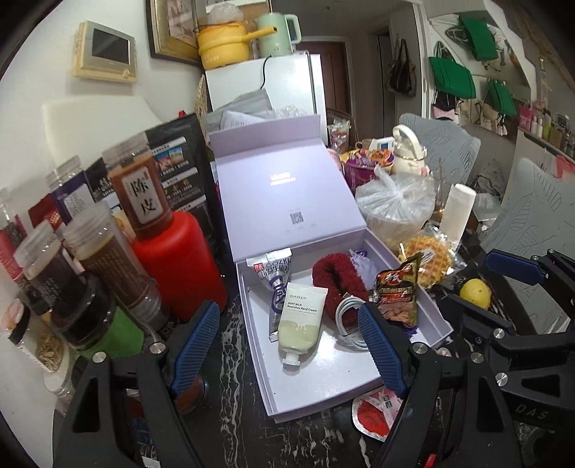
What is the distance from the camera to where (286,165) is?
39.3cm

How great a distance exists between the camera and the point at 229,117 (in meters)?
0.478

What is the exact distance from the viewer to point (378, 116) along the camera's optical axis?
8.431 feet

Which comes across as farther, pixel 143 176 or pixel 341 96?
pixel 341 96

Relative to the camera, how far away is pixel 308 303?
0.266m

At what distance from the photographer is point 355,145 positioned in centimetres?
77.3

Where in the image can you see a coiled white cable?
(346, 319)

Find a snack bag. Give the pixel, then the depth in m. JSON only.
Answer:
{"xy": [396, 292], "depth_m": 0.243}

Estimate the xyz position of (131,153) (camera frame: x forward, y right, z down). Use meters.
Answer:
(0.177, -0.163, -0.095)

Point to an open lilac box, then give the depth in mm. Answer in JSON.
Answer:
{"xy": [285, 391], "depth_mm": 218}

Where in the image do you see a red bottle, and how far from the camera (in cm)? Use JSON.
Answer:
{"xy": [171, 260], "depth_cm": 22.8}

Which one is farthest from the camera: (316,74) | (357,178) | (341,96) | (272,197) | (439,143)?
(341,96)

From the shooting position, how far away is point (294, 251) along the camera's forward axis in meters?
0.337

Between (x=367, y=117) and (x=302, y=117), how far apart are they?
324.5cm

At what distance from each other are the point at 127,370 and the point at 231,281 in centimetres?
31.6

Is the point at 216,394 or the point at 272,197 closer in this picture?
the point at 216,394

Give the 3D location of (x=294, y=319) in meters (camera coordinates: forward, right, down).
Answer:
(0.259, 0.010, 0.093)

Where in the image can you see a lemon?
[474,293]

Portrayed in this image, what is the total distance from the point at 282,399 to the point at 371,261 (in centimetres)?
23.8

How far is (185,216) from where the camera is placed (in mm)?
261

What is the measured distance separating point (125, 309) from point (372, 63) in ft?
11.473

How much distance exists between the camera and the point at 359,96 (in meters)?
2.791

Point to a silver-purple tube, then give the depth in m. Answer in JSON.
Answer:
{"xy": [275, 284], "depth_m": 0.285}
